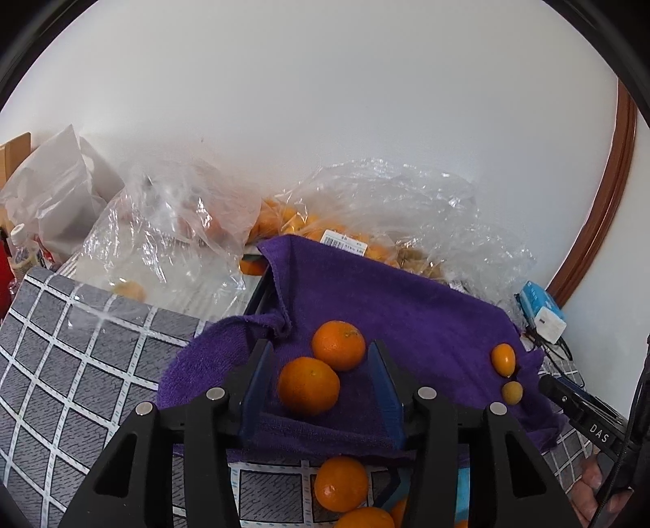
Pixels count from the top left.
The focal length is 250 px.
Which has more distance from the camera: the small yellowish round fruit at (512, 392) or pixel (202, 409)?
Comparing pixel (202, 409) with the small yellowish round fruit at (512, 392), the object at greater depth is the small yellowish round fruit at (512, 392).
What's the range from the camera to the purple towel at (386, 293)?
The distance between the lens and the purple towel at (386, 293) is 28.4 centimetres.
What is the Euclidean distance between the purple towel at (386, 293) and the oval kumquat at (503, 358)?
The real-world distance between the purple towel at (386, 293) and the oval kumquat at (503, 358) is approximately 16.9 centimetres.
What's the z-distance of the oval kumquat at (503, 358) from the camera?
The camera sees the oval kumquat at (503, 358) at a depth of 22.9 centimetres.
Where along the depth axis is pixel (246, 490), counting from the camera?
The distance from the camera to pixel (246, 490) is 10.0 centimetres.
